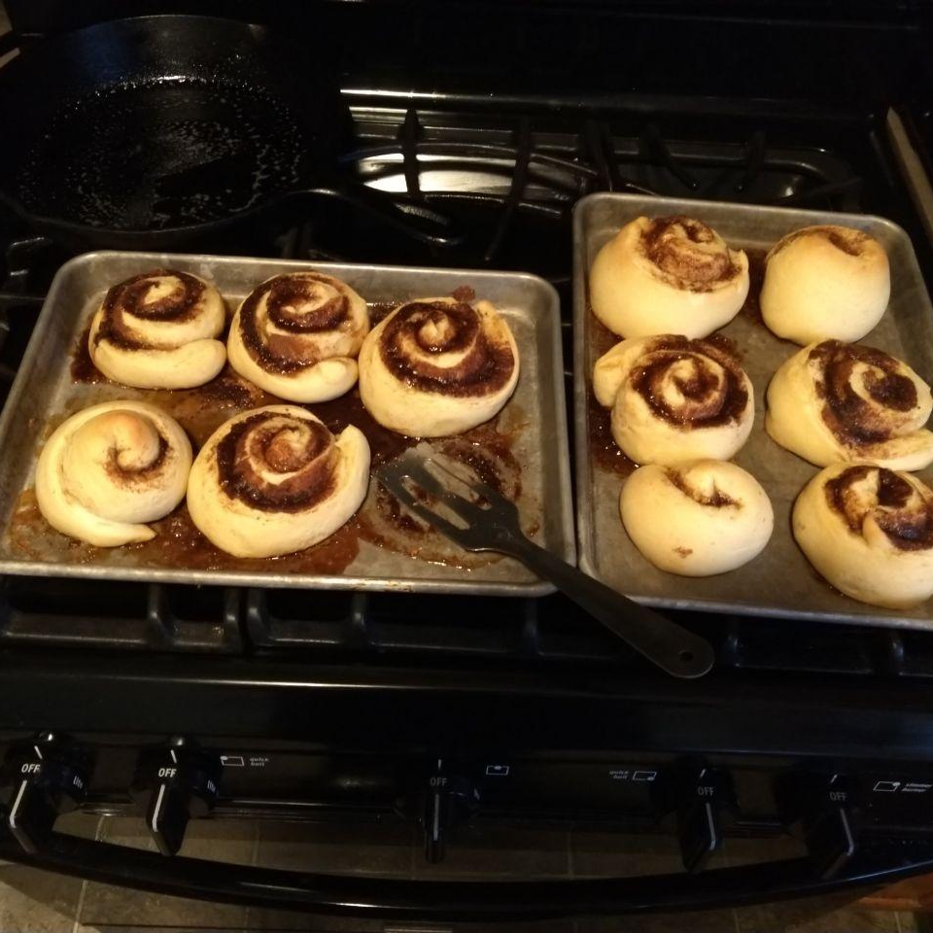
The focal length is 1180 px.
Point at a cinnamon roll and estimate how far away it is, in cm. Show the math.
Pixel: (276, 482)
Edges: (190, 506), (369, 454)
Size in pixels = sqrt((369 - 190)^2 + (506 - 454)^2) = 186 px
Real size ≈ 11.2 cm
Depth = focal length * real size / size in pixels = 1180 * 11.2 / 186 = 71.1 cm
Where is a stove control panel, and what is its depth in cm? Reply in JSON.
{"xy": [458, 794], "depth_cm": 68.0}
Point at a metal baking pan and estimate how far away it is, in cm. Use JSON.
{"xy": [199, 411], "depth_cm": 78.2}
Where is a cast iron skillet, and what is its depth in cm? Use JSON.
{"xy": [163, 132], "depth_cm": 87.4}
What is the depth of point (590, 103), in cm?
91.8
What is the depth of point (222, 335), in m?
0.80
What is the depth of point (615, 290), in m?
0.80
